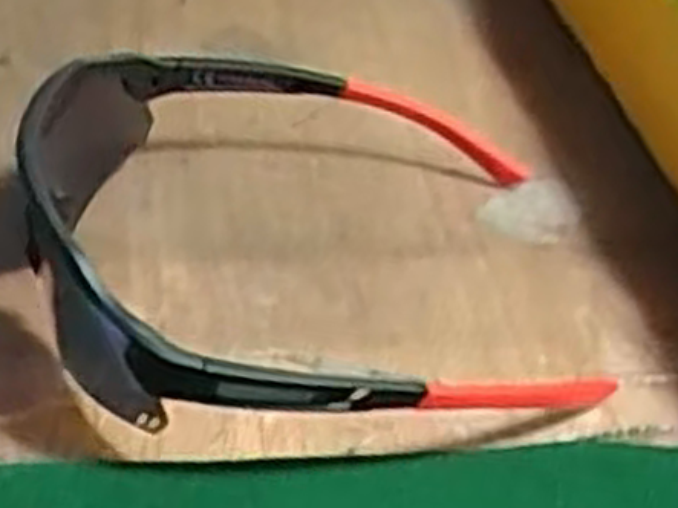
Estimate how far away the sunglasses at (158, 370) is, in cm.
38.1
